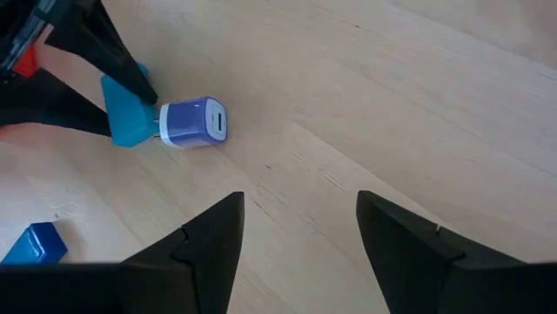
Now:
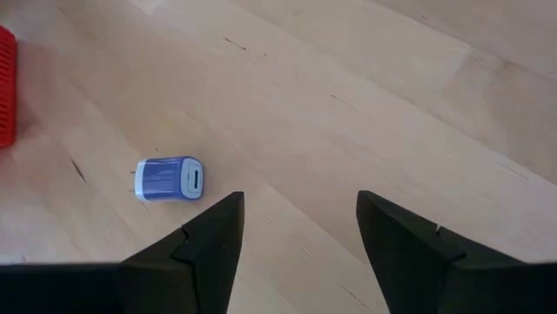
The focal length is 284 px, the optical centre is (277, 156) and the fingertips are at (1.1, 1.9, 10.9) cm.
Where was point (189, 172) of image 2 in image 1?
[213, 114]
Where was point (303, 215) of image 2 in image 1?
[334, 150]
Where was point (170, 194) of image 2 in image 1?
[196, 134]
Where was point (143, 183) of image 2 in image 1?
[167, 126]
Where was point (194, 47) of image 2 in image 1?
out of view
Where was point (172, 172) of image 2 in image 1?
[196, 114]
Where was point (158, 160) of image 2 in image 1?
[181, 103]
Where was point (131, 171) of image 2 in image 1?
[155, 117]
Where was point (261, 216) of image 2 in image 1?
[287, 154]
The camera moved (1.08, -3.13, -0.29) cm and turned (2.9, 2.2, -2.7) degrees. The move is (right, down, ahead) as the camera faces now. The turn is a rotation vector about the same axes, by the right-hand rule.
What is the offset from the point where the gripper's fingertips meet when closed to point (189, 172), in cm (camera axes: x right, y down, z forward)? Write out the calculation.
Match in image 1: (213, 114)
Lens distortion: small
With the camera's turn undone = (213, 114) rotated by (-2.9, -2.2, 2.7) degrees = (204, 125)
Parallax in y = 125 - 172 = -47 px
Pixels from centre = 125 - 156 = -31 px
Depth = (focal length × move down - pixels from centre × move ahead) / parallax = (284 × (-3.13) - (-31) × (-0.29)) / (-47) = (-888.92 - 8.99) / (-47) = -897.91 / (-47) = 19.1 cm
Right of the camera = (x - centre x) × depth / focal length = (189 - 277) × 19.1 / 284 = -5.9 cm
Down from the camera = (y - centre y) × depth / focal length = (172 - 156) × 19.1 / 284 = 1.1 cm
From the fingertips = (right, down, depth) - fingertips = (-5.9, 1.1, 19.1) - (1.1, 1.9, 10.9) = (-7.0, -0.8, 8.2) cm
Between the fingers? no
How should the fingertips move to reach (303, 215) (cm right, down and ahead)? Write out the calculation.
Match in image 1: (334, 150)
Lens distortion: small
With the camera's turn undone = (334, 150) rotated by (-2.9, -2.2, 2.7) degrees = (323, 167)
Parallax in y = 167 - 215 = -48 px
Pixels from centre = 167 - 156 = 11 px
Depth = (focal length × move down - pixels from centre × move ahead) / parallax = (284 × (-3.13) - 11 × (-0.29)) / (-48) = (-888.92 - (-3.19)) / (-48) = -885.73 / (-48) = 18.5 cm
Right of the camera = (x - centre x) × depth / focal length = (303 - 277) × 18.5 / 284 = 1.7 cm
Down from the camera = (y - centre y) × depth / focal length = (215 - 156) × 18.5 / 284 = 3.8 cm
From the fingertips = (right, down, depth) - fingertips = (1.7, 3.8, 18.5) - (1.1, 1.9, 10.9) = (0.6, 1.9, 7.6) cm
Between the fingers? no
